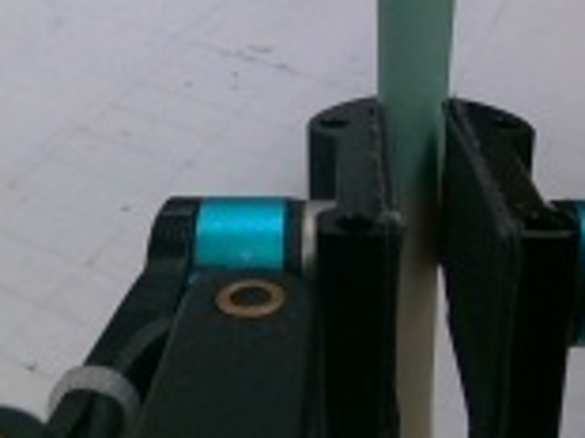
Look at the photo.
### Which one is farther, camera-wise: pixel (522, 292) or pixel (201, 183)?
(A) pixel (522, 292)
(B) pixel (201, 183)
(B) pixel (201, 183)

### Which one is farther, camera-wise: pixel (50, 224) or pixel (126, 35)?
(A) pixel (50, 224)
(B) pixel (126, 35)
(B) pixel (126, 35)

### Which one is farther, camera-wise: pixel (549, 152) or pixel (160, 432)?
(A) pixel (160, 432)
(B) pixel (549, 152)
(B) pixel (549, 152)

